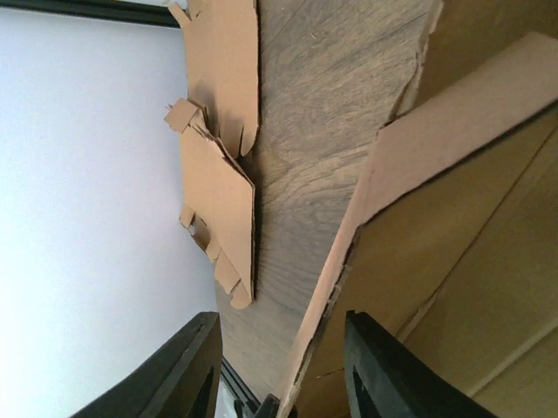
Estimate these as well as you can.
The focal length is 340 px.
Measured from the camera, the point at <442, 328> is 0.196 m away.
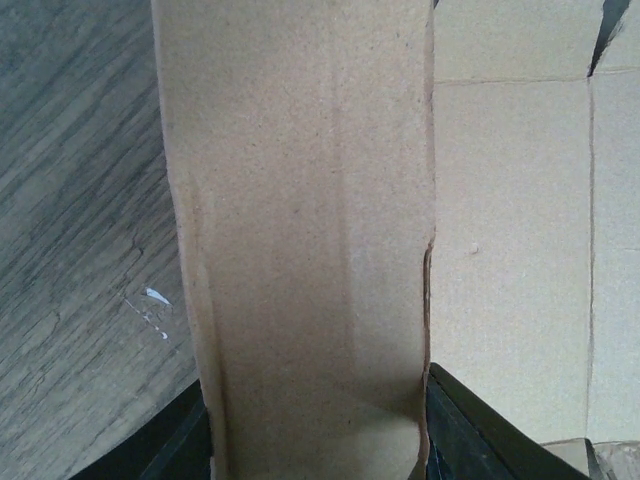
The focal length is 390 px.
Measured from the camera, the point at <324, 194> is 0.067 m away.
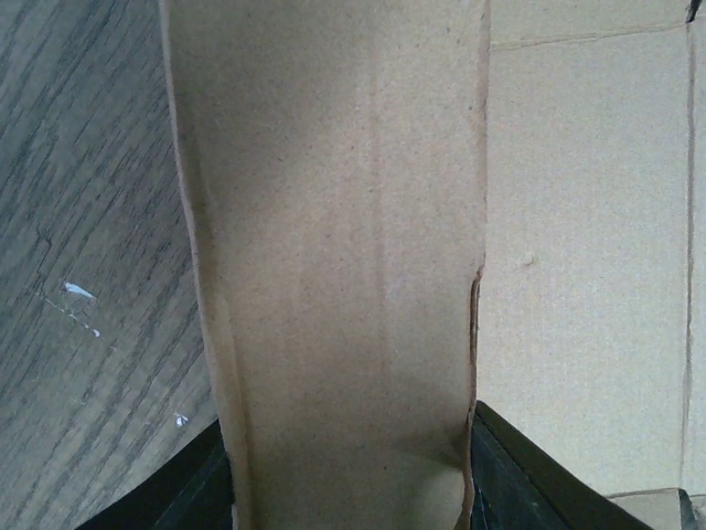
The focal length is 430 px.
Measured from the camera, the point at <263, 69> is 0.063 m away.
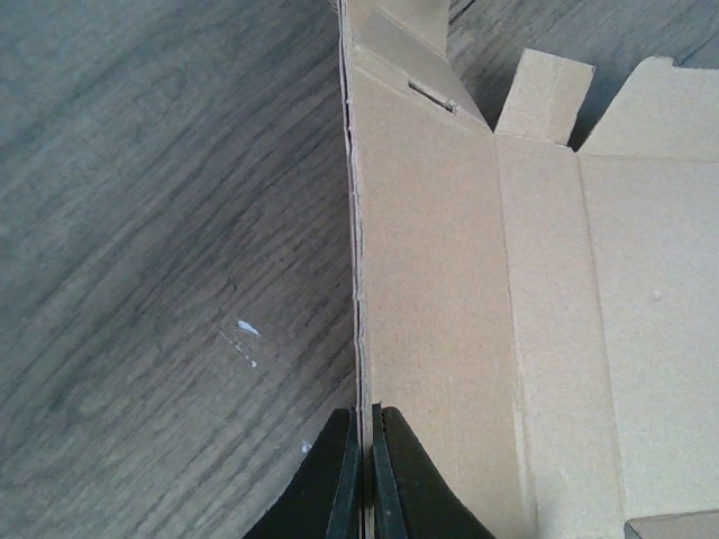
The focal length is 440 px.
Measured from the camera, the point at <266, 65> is 0.223 m away.
